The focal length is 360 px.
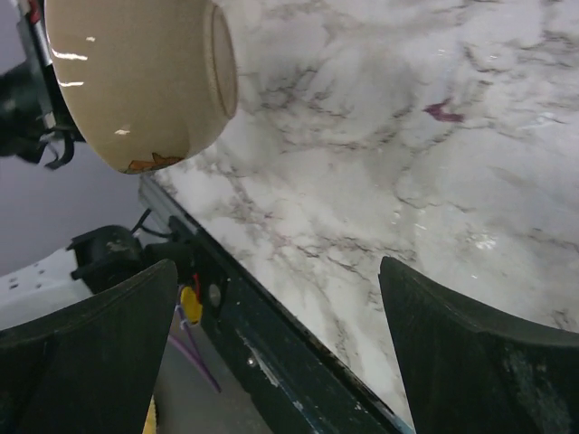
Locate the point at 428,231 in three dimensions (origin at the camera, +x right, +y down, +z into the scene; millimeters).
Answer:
(88, 8, 230)

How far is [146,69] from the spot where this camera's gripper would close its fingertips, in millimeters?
106

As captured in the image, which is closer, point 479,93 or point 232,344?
point 479,93

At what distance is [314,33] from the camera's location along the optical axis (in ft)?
1.00

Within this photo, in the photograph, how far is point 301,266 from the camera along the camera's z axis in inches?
13.06

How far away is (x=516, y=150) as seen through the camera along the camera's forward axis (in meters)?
0.19

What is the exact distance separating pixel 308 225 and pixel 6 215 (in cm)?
58.6

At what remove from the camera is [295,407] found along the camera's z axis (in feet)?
1.14

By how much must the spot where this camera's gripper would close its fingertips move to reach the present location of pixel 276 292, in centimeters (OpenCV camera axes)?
(-1.0, 5.6, 21.6)

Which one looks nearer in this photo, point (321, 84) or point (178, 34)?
point (178, 34)

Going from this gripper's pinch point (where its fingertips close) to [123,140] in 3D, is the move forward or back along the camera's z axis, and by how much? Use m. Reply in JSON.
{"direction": "forward", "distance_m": 0.023}

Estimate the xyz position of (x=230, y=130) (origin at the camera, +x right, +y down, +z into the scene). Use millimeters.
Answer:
(-74, -106, 425)

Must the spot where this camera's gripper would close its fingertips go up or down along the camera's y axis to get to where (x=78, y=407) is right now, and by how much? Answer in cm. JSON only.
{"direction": "down", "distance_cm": 2.3}

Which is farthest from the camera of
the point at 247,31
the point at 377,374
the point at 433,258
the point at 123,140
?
the point at 247,31

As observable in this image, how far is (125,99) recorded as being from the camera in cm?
16.1

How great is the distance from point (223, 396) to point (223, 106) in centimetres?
40.9

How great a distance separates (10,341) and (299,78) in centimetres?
30.2

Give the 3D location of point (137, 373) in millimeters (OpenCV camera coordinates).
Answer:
(-47, 48, 108)

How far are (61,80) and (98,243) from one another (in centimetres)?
31.5

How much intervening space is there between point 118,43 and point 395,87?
173 millimetres

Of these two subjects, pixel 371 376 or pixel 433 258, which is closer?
pixel 433 258

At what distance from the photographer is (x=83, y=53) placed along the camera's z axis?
0.493ft

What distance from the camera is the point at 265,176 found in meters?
0.37

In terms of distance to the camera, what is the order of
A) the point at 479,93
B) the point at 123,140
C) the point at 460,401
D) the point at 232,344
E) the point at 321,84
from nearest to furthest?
the point at 460,401 < the point at 123,140 < the point at 479,93 < the point at 321,84 < the point at 232,344

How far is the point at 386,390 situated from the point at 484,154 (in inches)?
7.05

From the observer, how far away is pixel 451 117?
0.21m

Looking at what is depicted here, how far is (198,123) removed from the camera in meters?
0.18
